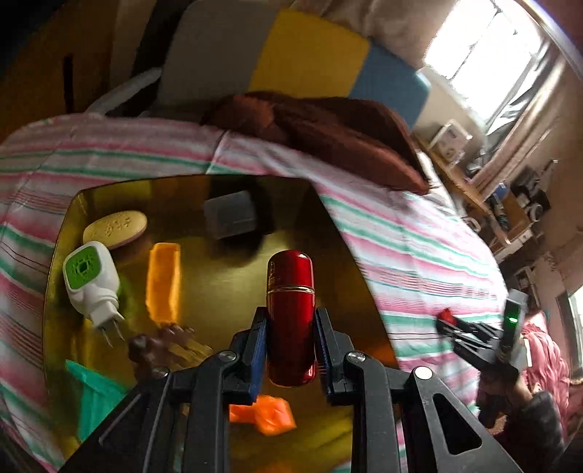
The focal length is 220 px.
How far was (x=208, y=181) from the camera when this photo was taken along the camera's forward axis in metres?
0.215

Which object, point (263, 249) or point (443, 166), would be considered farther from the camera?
point (443, 166)

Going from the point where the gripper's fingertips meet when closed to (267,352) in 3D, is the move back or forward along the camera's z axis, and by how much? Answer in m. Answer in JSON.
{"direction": "back", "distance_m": 0.026}

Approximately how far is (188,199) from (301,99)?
1.648ft

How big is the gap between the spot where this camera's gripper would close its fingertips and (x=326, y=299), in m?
0.117

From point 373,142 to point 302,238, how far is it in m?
0.312

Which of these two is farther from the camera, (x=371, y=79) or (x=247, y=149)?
(x=371, y=79)

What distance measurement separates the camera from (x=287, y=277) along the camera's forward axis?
112 mm

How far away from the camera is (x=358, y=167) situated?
410 mm

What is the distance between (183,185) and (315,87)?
30.64 inches

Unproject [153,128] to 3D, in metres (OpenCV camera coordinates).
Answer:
(-0.244, -0.225, 0.299)

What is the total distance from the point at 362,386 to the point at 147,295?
15.9cm

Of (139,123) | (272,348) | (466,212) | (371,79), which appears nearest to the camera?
(272,348)

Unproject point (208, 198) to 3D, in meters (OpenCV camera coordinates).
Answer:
(-0.090, -0.062, 0.232)

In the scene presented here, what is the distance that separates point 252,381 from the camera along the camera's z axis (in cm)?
7.1

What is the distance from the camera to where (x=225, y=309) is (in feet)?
0.649

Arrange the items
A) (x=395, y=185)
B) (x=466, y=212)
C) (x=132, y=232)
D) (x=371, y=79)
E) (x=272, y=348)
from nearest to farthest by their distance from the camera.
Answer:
(x=272, y=348) → (x=132, y=232) → (x=395, y=185) → (x=371, y=79) → (x=466, y=212)

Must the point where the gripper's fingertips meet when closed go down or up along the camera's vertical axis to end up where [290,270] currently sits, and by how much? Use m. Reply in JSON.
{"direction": "up", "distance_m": 0.027}

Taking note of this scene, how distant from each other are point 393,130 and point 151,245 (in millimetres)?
583

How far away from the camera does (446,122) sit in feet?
3.292

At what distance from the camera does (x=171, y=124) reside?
1.054 feet

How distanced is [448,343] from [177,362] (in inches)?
15.18

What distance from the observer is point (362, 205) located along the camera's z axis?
37.4 cm

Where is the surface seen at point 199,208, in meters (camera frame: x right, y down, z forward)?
(-0.103, -0.053, 0.238)

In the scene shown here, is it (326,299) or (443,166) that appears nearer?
(326,299)

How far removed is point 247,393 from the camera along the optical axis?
0.213 ft

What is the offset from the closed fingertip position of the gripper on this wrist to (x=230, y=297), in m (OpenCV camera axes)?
(-0.056, 0.006, 0.075)
